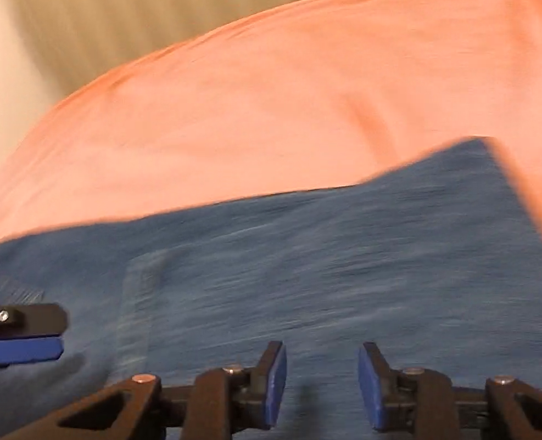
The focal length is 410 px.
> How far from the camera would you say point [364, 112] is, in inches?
About 14.4 in.
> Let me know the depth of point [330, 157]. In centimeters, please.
About 31.8 cm.
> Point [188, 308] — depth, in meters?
About 0.260 m.
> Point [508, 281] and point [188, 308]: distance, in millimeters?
About 194 mm.
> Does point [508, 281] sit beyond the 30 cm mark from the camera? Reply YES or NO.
NO.
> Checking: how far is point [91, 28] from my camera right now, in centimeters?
About 130.0 cm.
